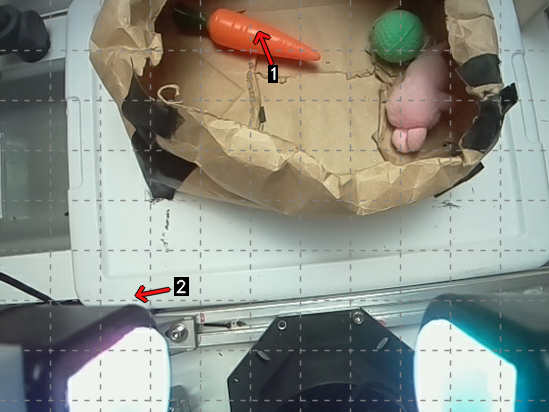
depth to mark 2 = 11.4 inches
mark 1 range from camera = 11.0 inches
